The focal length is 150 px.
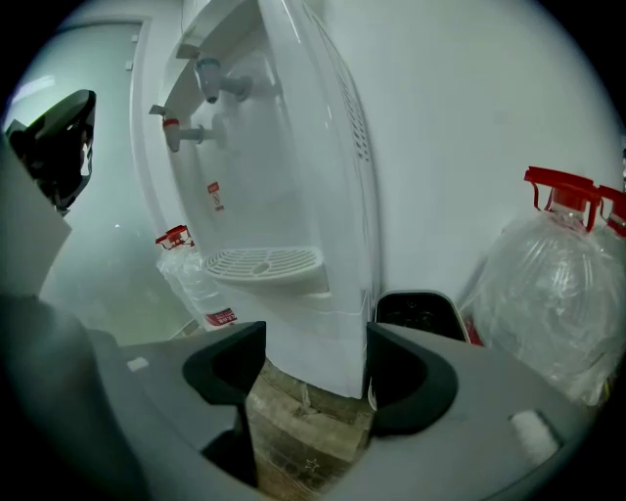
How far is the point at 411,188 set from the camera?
0.867 feet

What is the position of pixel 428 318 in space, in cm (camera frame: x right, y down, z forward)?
(31.4, 19.1, 31.8)

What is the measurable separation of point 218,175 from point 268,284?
0.167 m

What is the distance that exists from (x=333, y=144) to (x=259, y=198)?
10.3cm

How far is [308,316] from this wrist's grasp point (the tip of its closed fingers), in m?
0.077

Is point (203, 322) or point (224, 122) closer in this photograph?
point (224, 122)

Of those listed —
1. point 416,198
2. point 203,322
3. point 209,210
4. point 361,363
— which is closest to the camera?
point 361,363

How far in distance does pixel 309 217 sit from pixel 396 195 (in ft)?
0.815

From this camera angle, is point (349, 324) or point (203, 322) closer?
point (349, 324)

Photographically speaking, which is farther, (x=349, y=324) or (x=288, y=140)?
(x=349, y=324)

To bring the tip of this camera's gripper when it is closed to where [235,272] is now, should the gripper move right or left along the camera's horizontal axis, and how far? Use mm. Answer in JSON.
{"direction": "left", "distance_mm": 81}

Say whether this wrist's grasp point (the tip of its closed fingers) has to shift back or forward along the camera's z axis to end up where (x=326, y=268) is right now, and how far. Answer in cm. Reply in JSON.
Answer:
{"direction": "forward", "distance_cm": 2.3}

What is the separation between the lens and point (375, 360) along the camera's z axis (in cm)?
7.5

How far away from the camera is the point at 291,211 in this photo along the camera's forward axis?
147 millimetres

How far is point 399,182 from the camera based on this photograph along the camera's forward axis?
27.1cm

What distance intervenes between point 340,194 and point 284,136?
0.081m

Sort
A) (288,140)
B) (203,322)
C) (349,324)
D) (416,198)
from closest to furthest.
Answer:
1. (288,140)
2. (349,324)
3. (416,198)
4. (203,322)

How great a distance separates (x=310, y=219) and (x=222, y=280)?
0.395ft

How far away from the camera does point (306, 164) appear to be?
0.101m

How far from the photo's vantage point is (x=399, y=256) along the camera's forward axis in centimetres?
33.3

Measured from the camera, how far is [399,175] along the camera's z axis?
26.5 centimetres

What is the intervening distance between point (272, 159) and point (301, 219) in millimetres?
69

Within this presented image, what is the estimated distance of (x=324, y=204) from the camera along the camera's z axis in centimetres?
10.8

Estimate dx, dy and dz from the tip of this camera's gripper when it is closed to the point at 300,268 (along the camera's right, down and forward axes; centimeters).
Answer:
(-0.4, -3.5, 2.1)

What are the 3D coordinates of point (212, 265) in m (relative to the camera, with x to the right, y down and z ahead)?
(-0.150, 0.026, 0.194)

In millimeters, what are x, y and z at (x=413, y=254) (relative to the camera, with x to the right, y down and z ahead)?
(240, 16, 316)

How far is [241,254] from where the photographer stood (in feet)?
0.632
